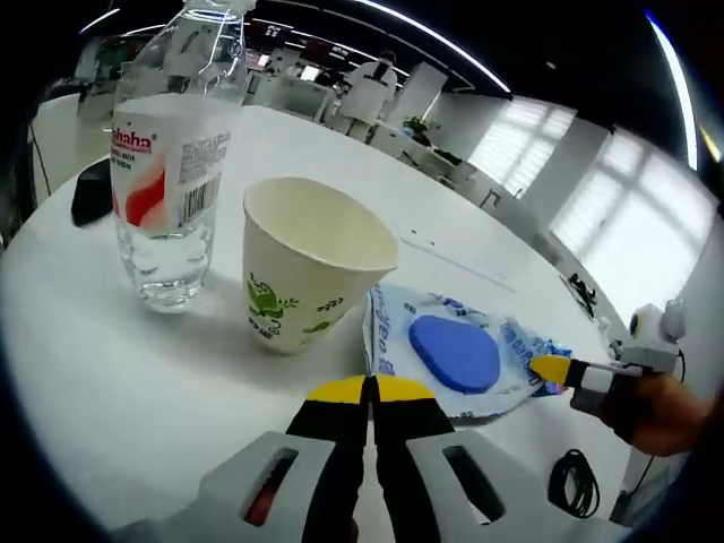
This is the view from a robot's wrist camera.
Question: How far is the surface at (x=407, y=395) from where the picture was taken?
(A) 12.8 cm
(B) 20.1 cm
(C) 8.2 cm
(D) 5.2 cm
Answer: (C)

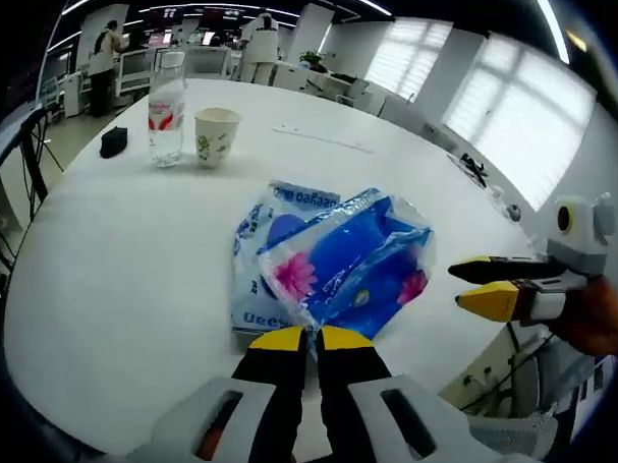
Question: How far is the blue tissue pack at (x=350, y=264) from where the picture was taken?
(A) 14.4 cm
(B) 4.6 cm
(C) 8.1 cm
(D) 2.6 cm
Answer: (A)

